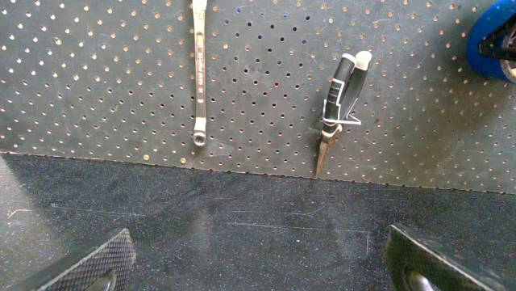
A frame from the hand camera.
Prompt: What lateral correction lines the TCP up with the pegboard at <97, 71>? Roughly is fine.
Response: Roughly 0.20 m left.

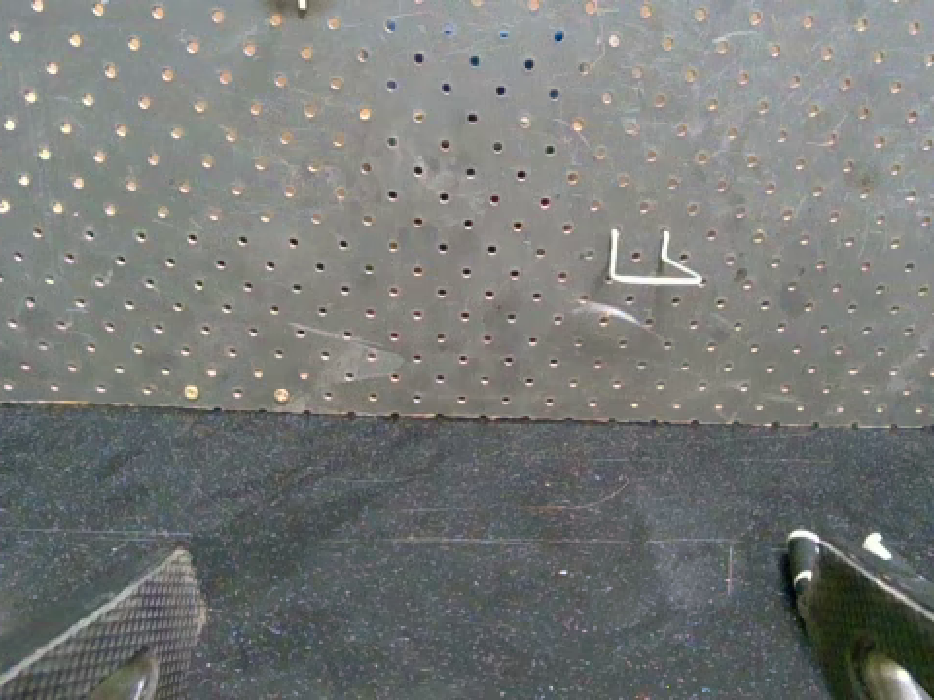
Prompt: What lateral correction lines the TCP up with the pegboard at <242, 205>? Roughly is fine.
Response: Roughly 0.13 m left.

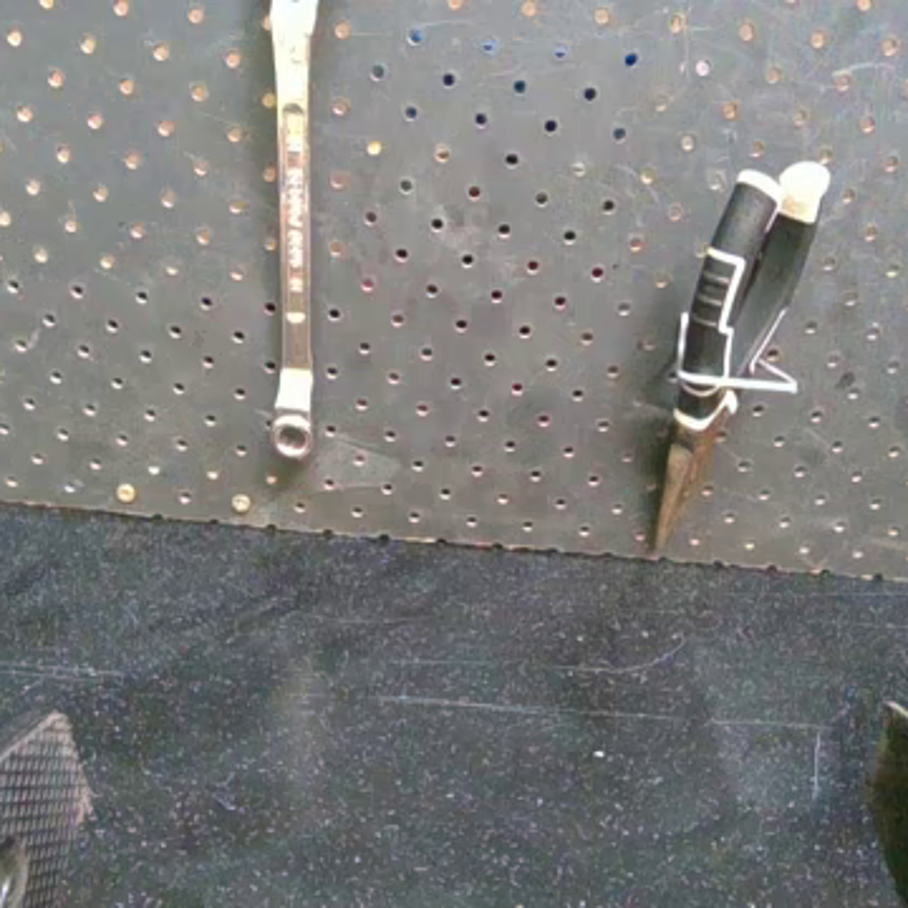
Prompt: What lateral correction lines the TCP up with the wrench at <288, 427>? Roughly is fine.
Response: Roughly 0.08 m left.

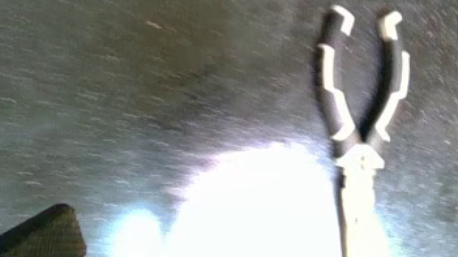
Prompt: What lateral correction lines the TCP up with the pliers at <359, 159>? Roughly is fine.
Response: Roughly 0.05 m right.

